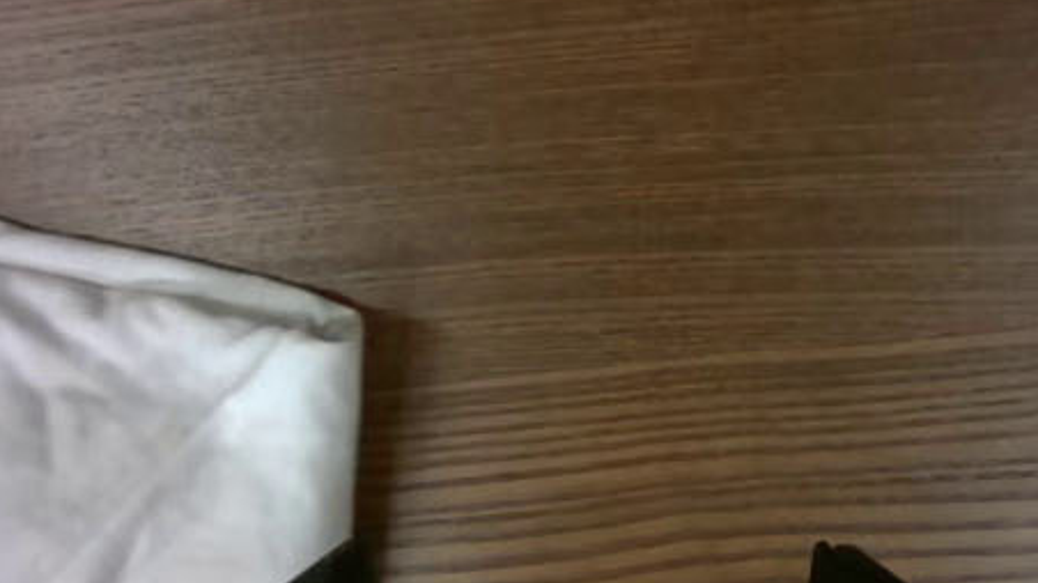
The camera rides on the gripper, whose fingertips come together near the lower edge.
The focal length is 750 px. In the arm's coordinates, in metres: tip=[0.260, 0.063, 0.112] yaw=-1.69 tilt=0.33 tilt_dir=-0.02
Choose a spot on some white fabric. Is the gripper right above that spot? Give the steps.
White fabric: pixel (120, 384)
Going straight down, the gripper lands at: (627, 379)
Gap right in the image ≈ -0.156 m
Gap up in the image ≈ -0.005 m
Image right, in the arm's axes = (cos(yaw), sin(yaw)) = (cos(-1.69), sin(-1.69)) = (-0.119, -0.993)
Image up, in the arm's axes = (-sin(yaw), cos(yaw)) = (0.993, -0.119)
Move = gap right · image right + gap up · image up = -0.156 · (-0.119, -0.993) + (-0.005) · (0.993, -0.119) = (0.014, 0.156) m
Target = tip + move = (0.260, 0.063) + (0.014, 0.156) = (0.274, 0.219) m
Length of the move = √(0.014² + 0.156²) = 0.157 m
Lined up (within 0.02 m)? 0.157 ≥ 0.02, so no
